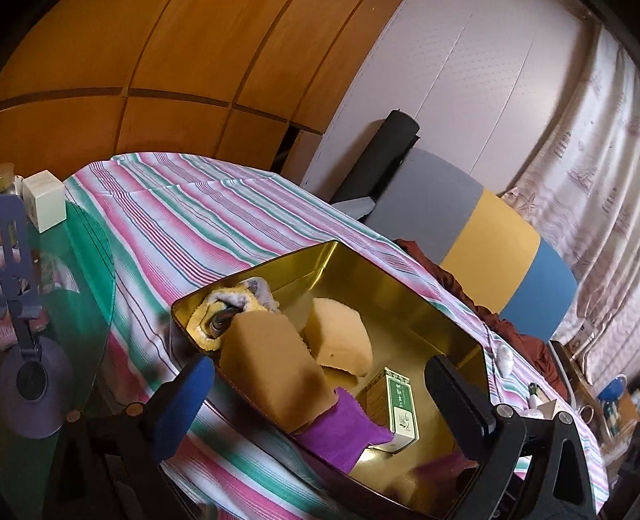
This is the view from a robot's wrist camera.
(1) How much distance separates the camera from pixel (x=263, y=134)? In cm, please. No need to be exact. Use a full sentence.
Solution: The z-distance from the camera to pixel (x=263, y=134) is 93 centimetres.
(2) am i right that pixel (x=174, y=215) is further from camera than pixel (x=386, y=183)
Solution: no
(3) For pixel (x=298, y=188) and pixel (x=132, y=404), which is farther from the camera? Use a full sentence.
Solution: For pixel (x=298, y=188) versus pixel (x=132, y=404), the deeper object is pixel (x=298, y=188).
(4) Camera-to-pixel (x=418, y=182) range? In cm, please. No need to be exact. Use a full sentence.
Solution: The camera's distance to pixel (x=418, y=182) comes out to 102 centimetres.
(5) Estimate the distance from the camera to pixel (x=498, y=378). In cm, please. No need to be exact. Use a full sentence.
Solution: The camera is separated from pixel (x=498, y=378) by 34 centimetres.
(6) Next, the distance between pixel (x=298, y=188) and pixel (x=418, y=182). In cm, please. No need to be exact. Use a full sentence.
Solution: Going straight from pixel (x=298, y=188) to pixel (x=418, y=182) covers 61 centimetres.
(7) If I drew a straight line from pixel (x=263, y=134) to pixel (x=498, y=378), how long would it be? In cm, please. No need to be exact. Use a full sentence.
Solution: The estimated distance from pixel (x=498, y=378) to pixel (x=263, y=134) is 109 centimetres.
